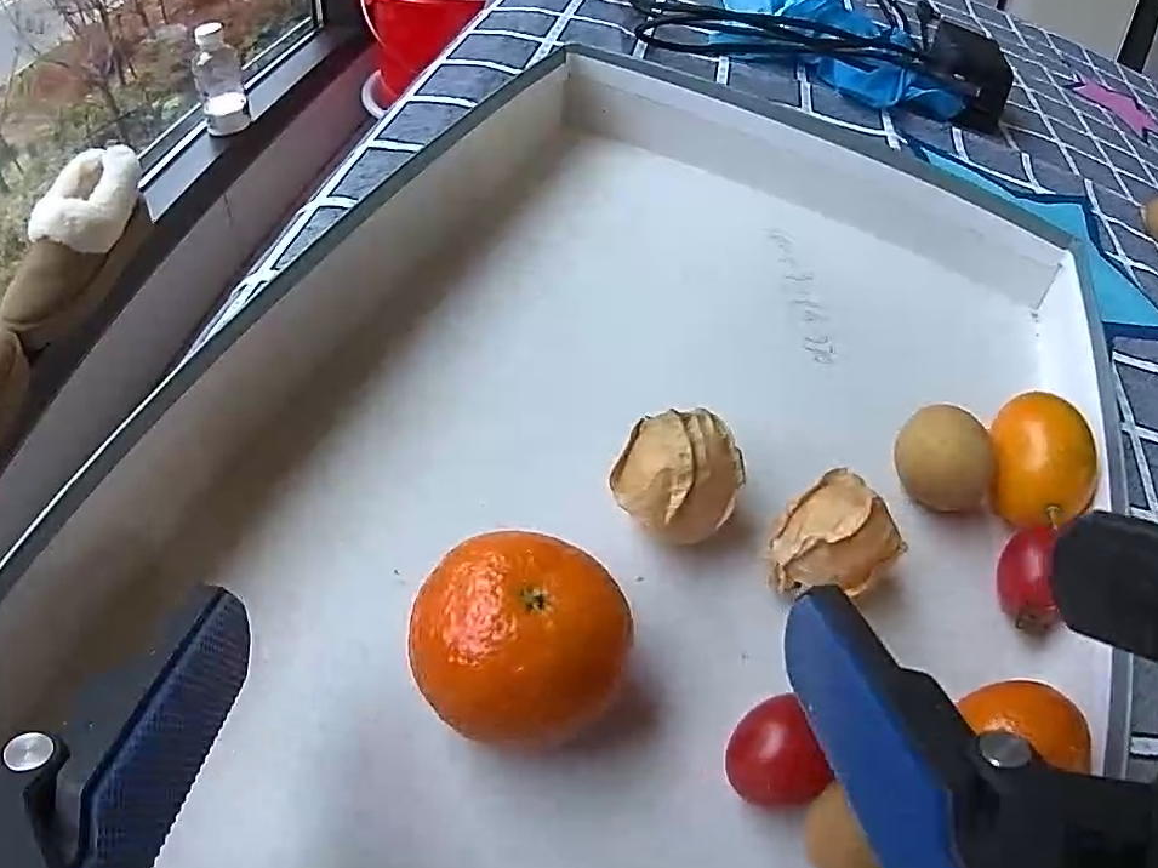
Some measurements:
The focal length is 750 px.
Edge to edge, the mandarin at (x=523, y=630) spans 3.7 cm.
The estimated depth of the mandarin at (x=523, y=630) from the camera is 11.2 cm.
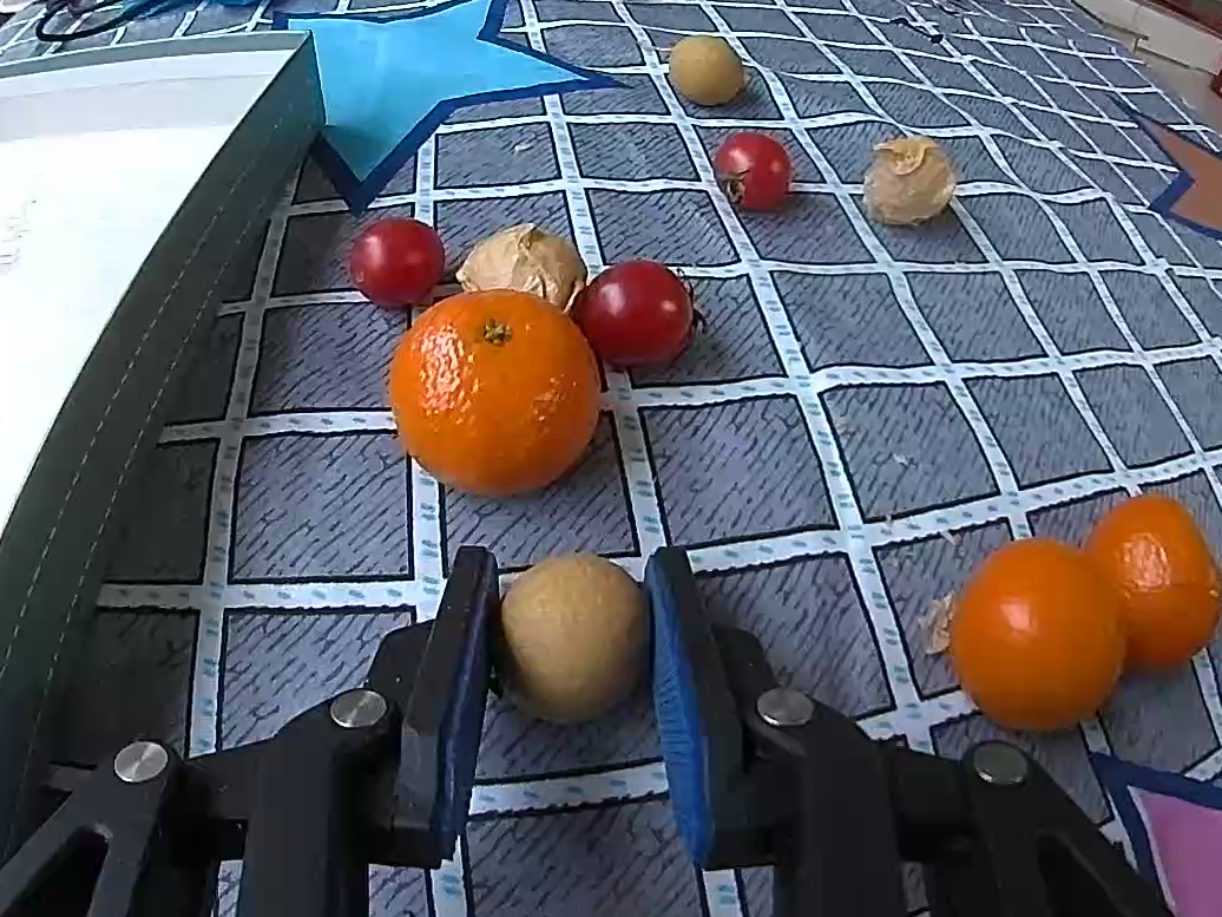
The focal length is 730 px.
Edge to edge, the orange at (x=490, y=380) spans 3.7 cm.
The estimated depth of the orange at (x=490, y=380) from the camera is 12.1 cm.
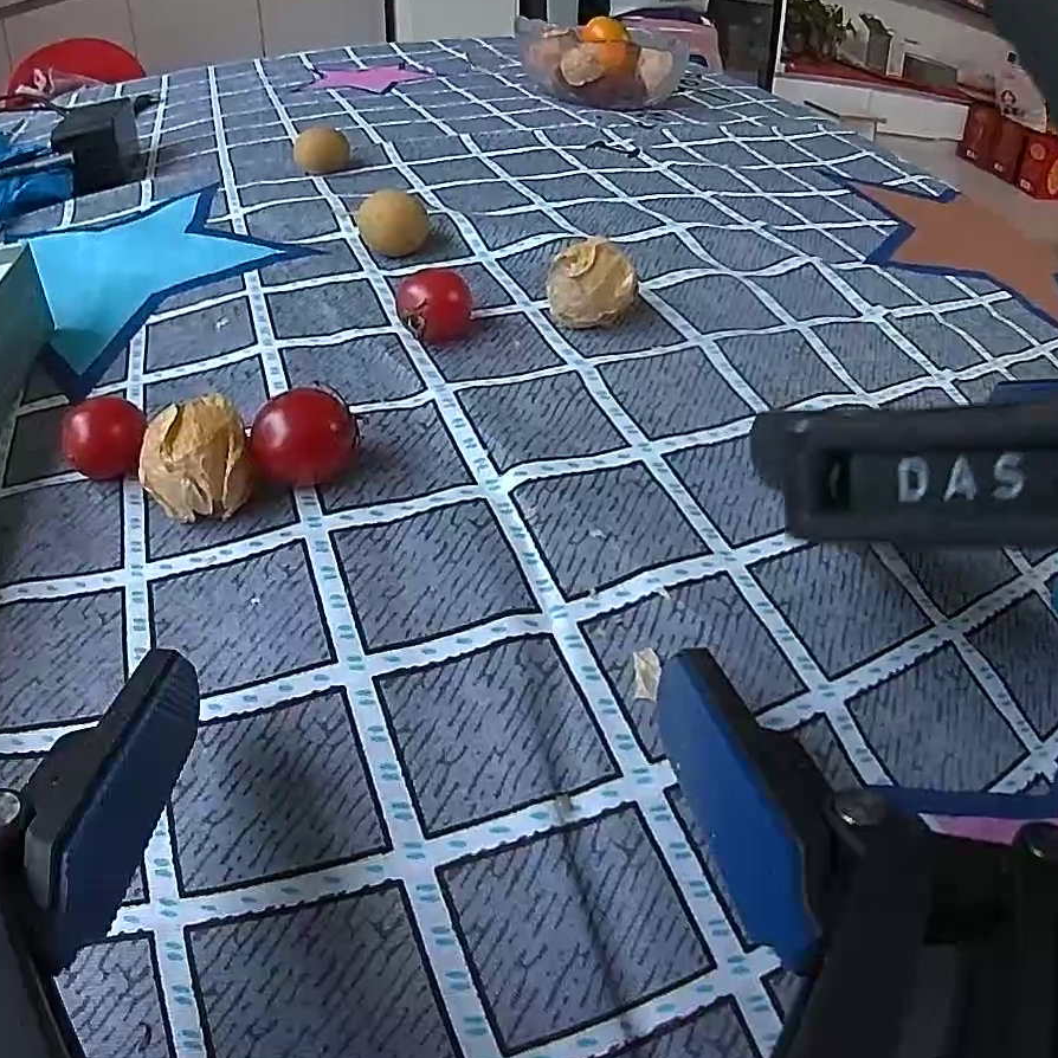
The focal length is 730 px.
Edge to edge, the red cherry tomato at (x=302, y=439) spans 2.4 cm.
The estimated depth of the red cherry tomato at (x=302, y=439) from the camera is 15.9 cm.
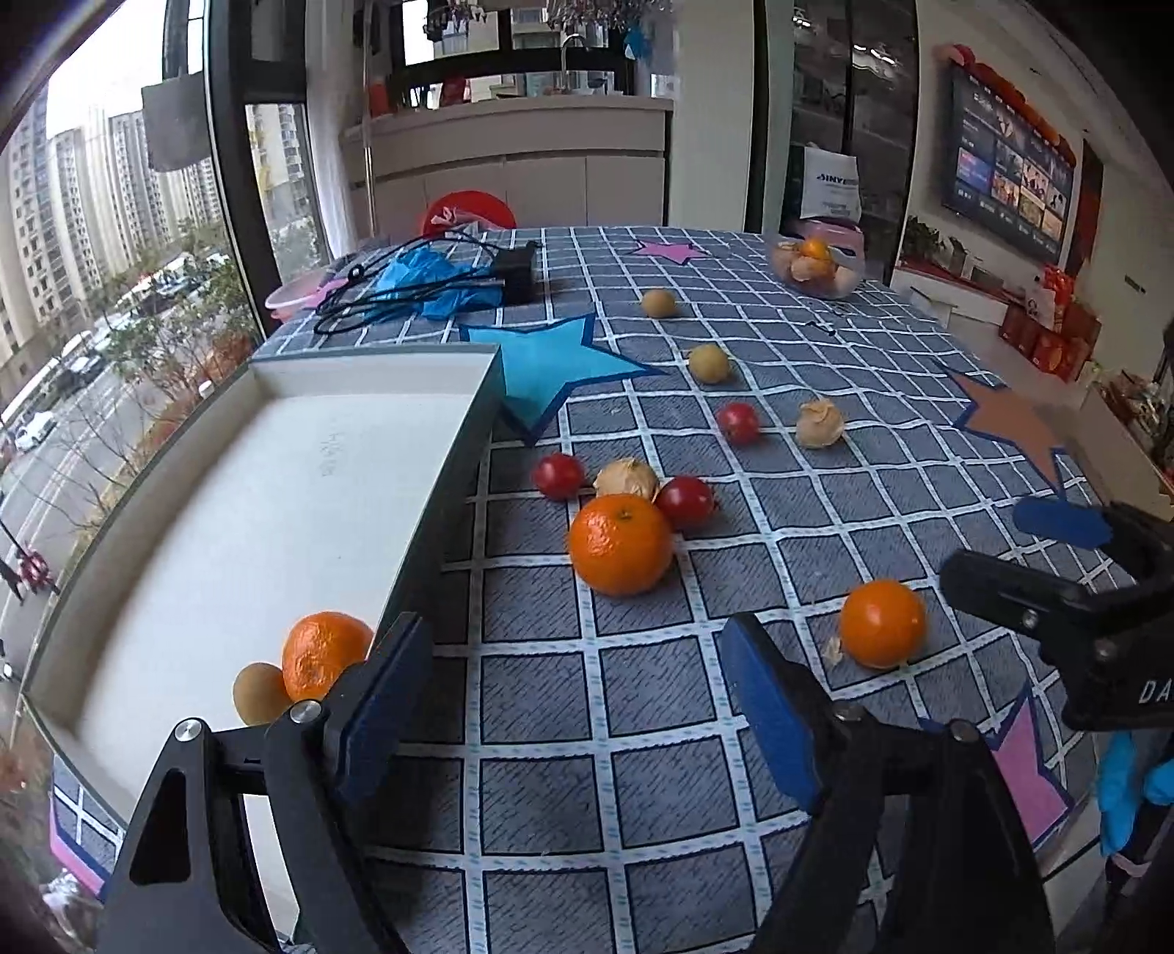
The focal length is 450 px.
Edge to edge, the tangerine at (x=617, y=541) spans 3.8 cm.
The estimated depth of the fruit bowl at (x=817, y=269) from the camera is 39.0 cm.
